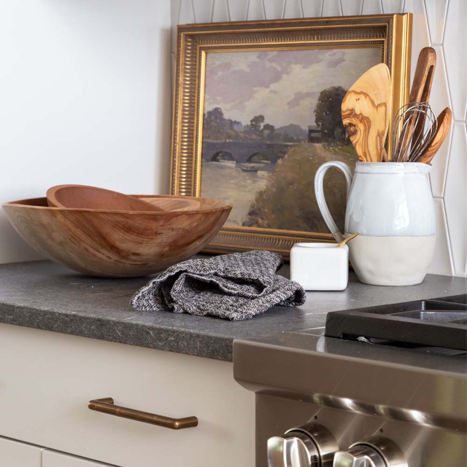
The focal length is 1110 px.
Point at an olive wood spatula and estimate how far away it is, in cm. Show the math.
Location: (369, 112)
Edge pixels: (364, 161), (372, 67)
Apparent size = √((372 - 364)² + (161 - 67)²) = 94 px
Real size ≈ 15.7 cm
Depth = focal length · real size / apparent size = 1110 · 15.7 / 94 = 185.4 cm
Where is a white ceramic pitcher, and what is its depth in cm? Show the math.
Location: (385, 220)
Edge pixels: (363, 162), (410, 284)
Apparent size = √((410 - 363)² + (284 - 162)²) = 131 px
Real size ≈ 21.3 cm
Depth = focal length · real size / apparent size = 1110 · 21.3 / 131 = 180.5 cm
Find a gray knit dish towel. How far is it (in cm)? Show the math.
Location: (222, 286)
Edge pixels: (135, 293), (298, 283)
Apparent size = √((298 - 135)² + (293 - 283)²) = 163 px
Real size ≈ 23.6 cm
Depth = focal length · real size / apparent size = 1110 · 23.6 / 163 = 160.7 cm
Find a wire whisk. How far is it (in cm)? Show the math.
Location: (412, 131)
Edge pixels: (401, 161), (423, 102)
Apparent size = √((423 - 401)² + (161 - 102)²) = 63 px
Real size ≈ 10.7 cm
Depth = focal length · real size / apparent size = 1110 · 10.7 / 63 = 188.5 cm
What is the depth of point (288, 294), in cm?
158.6
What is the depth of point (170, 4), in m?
2.298
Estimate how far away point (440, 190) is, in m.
1.961
